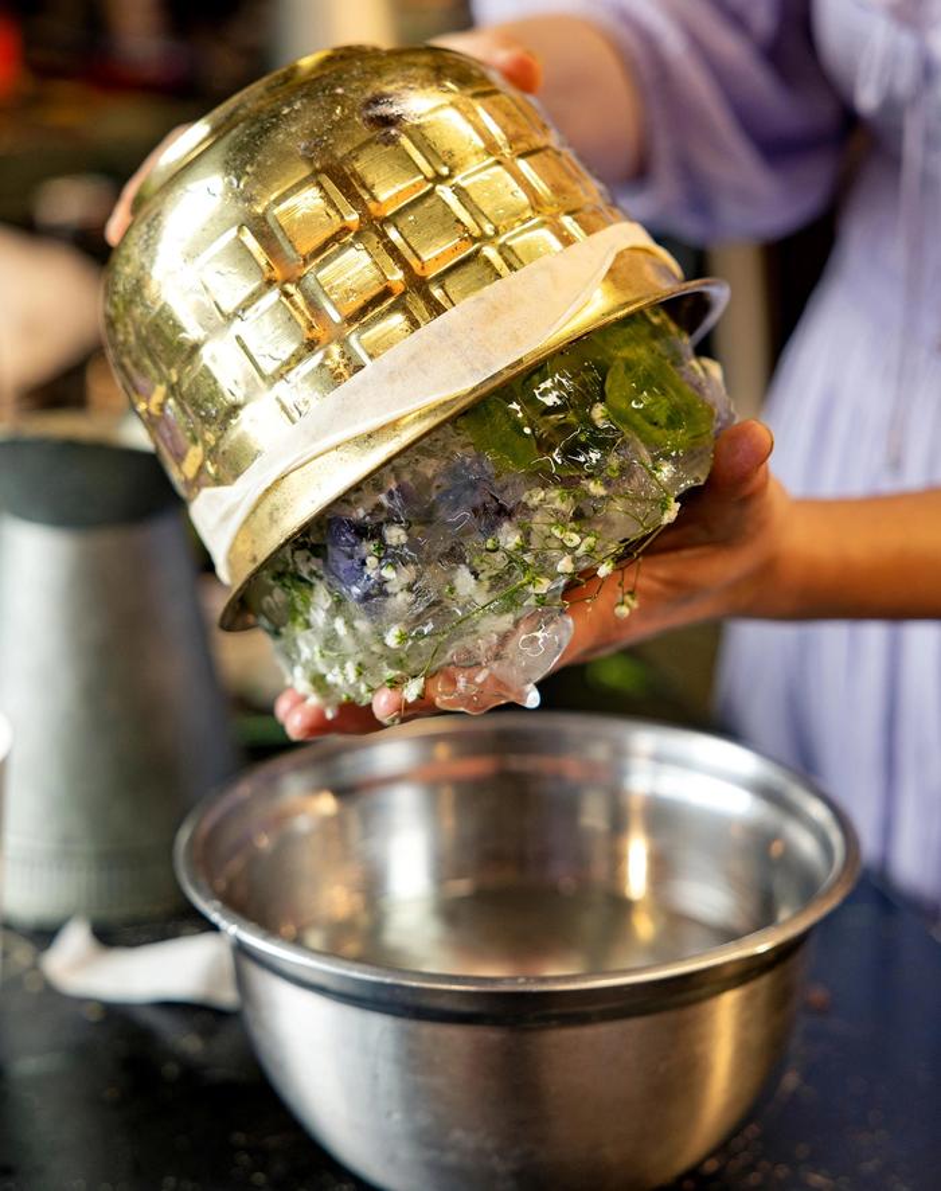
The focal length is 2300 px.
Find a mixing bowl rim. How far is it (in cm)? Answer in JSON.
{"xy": [512, 986], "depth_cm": 71.4}
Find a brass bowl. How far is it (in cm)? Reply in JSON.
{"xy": [342, 262], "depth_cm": 69.5}
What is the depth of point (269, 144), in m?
0.711
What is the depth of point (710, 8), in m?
1.070
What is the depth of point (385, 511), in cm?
70.4
